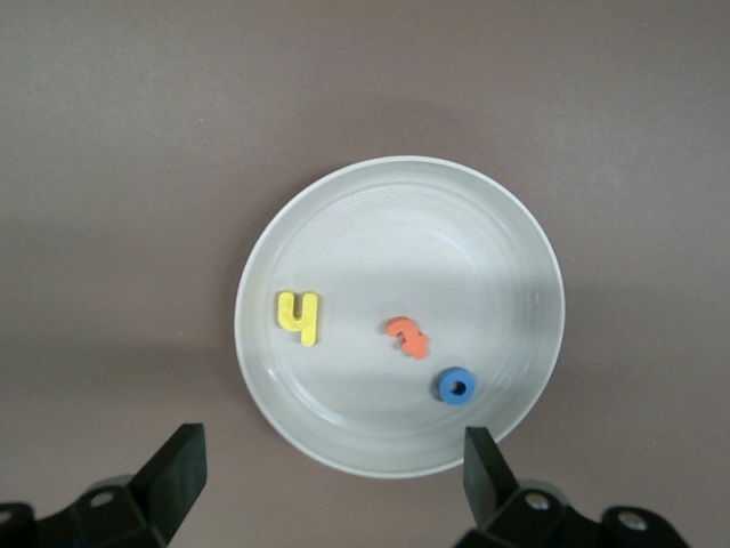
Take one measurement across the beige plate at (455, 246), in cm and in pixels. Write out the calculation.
Real size ≈ 19.7 cm
Edges: (255, 401), (542, 231)
Apparent size = √((542 - 255)² + (401 - 231)²) = 334 px
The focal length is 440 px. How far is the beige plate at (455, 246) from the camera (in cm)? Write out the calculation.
Distance = focal length × real size / apparent size = 440 × 19.7 / 334 = 26.0 cm
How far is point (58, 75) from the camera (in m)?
0.241
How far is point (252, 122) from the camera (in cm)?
25.6
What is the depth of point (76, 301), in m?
0.264
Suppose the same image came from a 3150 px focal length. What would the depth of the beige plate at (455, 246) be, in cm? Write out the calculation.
Distance = focal length × real size / apparent size = 3150 × 19.7 / 334 = 185.8 cm
